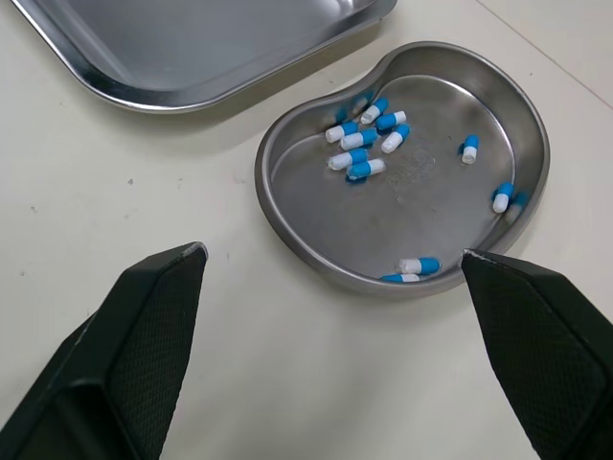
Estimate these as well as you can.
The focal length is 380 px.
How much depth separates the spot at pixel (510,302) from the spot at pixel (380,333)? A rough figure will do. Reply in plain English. Roughly 3 inches farther from the camera.
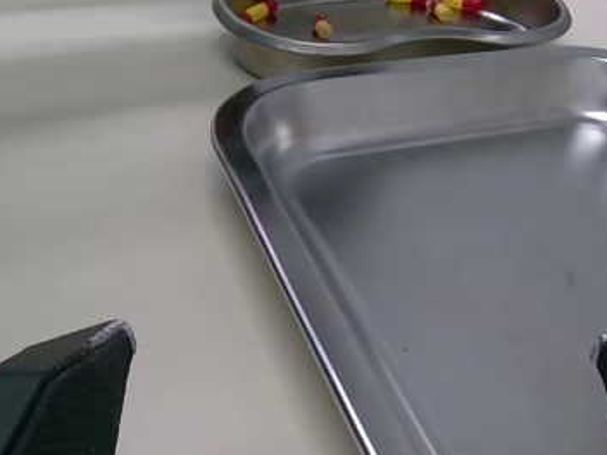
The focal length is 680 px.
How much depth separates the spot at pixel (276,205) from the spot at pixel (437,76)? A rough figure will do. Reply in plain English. Roughly 3 inches farther from the camera.
